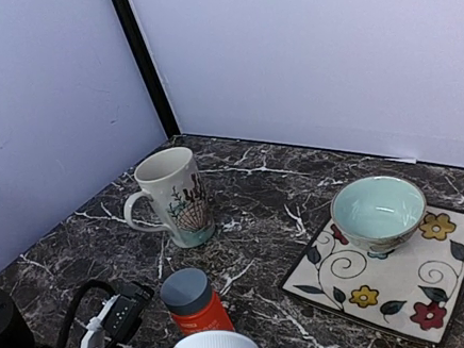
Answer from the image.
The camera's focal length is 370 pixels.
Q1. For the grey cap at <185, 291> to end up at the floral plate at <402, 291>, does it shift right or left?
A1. Right

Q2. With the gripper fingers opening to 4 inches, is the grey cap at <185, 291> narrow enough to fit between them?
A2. Yes

